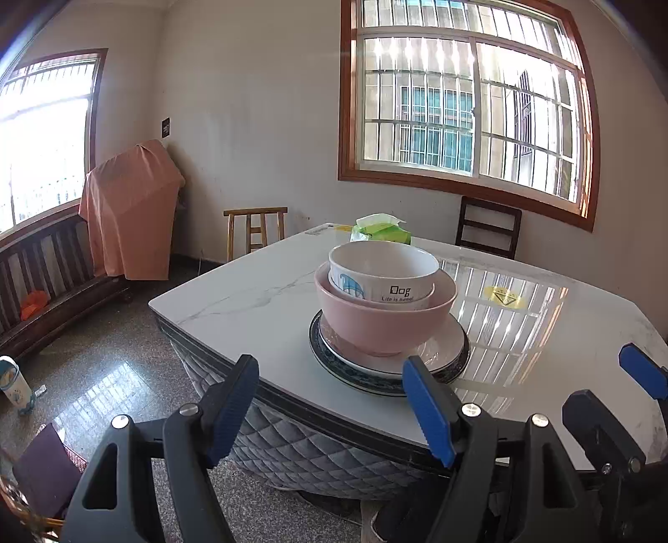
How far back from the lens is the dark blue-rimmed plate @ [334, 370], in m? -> 0.243 m.
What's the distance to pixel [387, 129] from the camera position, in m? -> 1.327 m.
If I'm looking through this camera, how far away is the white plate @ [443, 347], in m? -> 0.256 m.
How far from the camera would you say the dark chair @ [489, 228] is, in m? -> 1.106 m.
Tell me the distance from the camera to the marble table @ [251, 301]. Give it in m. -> 0.419 m.
